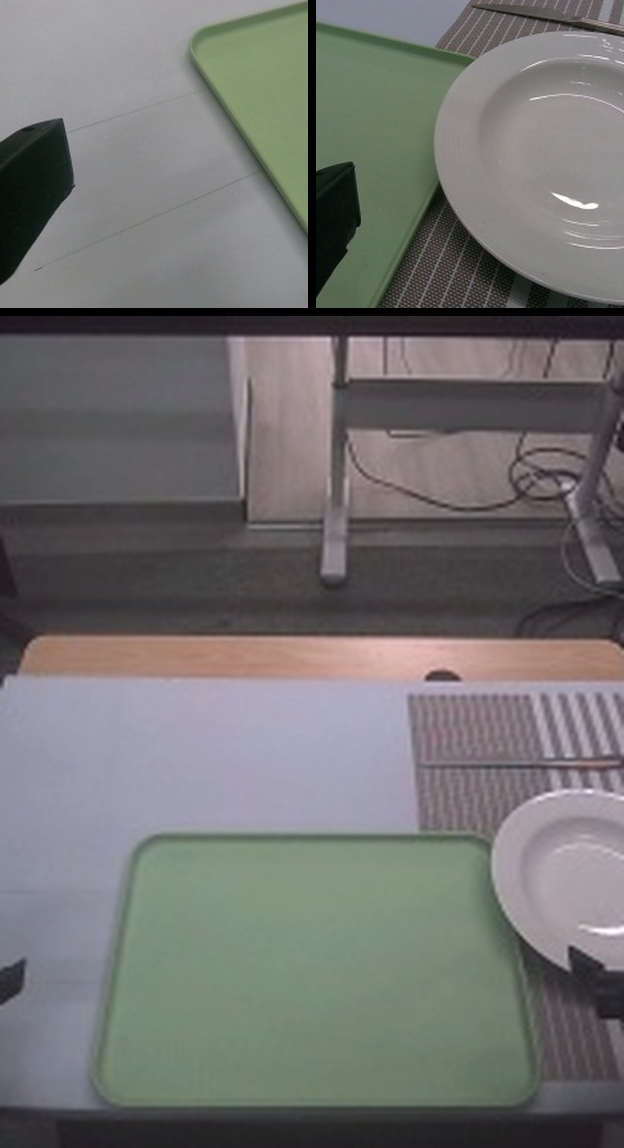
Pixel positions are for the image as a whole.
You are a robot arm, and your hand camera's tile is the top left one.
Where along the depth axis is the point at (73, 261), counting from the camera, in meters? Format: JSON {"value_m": 0.193}
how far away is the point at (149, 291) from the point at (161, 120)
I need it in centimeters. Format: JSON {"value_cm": 13.5}
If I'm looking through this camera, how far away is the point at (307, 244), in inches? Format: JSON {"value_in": 7.5}
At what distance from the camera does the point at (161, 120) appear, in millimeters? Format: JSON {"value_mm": 244}
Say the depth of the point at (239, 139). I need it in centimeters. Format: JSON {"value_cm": 23.3}
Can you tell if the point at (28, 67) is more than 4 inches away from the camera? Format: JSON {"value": true}
